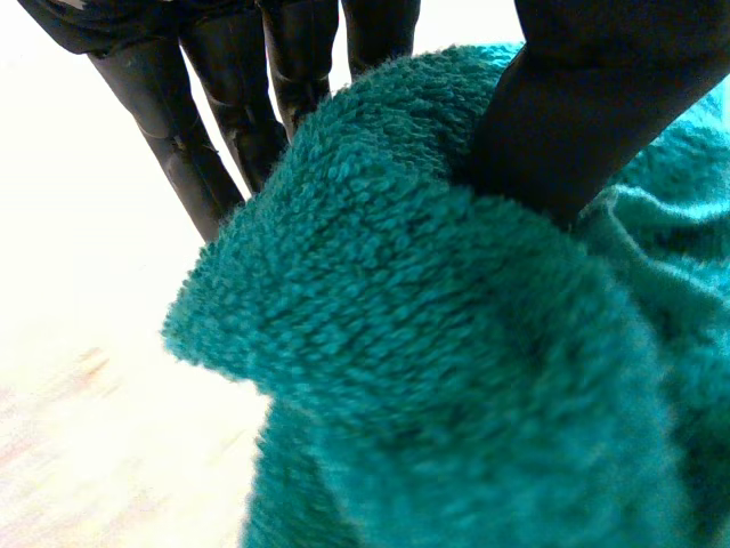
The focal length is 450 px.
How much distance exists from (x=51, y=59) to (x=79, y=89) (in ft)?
0.16

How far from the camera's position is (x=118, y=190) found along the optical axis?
20.26 inches

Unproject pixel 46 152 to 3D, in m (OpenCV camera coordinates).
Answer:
(-0.361, -0.142, 0.501)

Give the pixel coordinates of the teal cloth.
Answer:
(456, 365)

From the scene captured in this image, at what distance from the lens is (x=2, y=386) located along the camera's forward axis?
1.383ft

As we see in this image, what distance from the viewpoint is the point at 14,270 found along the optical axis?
458 mm

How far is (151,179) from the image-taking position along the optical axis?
53.0 centimetres

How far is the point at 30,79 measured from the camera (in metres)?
0.52

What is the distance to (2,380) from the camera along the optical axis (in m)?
0.42

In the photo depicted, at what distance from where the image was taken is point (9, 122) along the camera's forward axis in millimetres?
497

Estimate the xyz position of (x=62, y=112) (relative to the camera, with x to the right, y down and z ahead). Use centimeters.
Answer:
(-35.5, -19.4, 51.9)

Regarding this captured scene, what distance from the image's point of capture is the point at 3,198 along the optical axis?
18.67 inches
